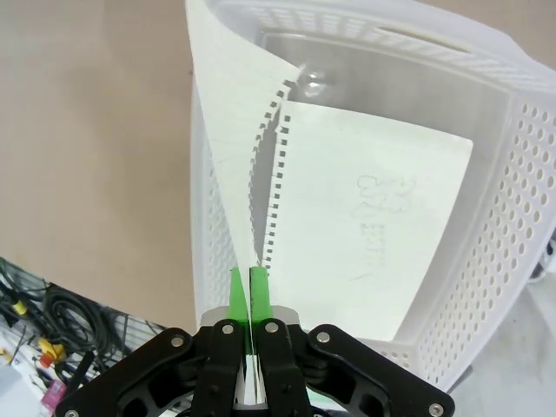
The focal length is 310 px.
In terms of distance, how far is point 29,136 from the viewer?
25.0 centimetres

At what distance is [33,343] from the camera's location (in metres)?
0.714

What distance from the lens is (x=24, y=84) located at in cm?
22.2

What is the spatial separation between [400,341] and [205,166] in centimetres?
25.7

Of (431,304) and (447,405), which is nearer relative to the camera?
(447,405)

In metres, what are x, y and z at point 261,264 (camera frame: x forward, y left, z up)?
(0.270, 0.015, -0.042)

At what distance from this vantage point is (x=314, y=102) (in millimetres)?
201

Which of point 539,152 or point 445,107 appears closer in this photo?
point 539,152

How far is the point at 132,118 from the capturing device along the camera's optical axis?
0.227 metres

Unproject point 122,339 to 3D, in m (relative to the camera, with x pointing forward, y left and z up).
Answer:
(0.610, 0.350, -0.275)

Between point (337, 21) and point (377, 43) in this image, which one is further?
point (377, 43)

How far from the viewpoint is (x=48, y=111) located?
0.234 metres

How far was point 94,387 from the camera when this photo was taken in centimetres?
7.1

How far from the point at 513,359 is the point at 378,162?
1477 millimetres

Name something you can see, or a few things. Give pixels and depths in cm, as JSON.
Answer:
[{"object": "white plastic basket", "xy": [512, 200], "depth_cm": 17.3}]

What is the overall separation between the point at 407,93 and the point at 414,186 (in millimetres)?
68

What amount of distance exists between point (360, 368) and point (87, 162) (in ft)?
0.914

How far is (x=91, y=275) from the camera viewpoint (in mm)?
325
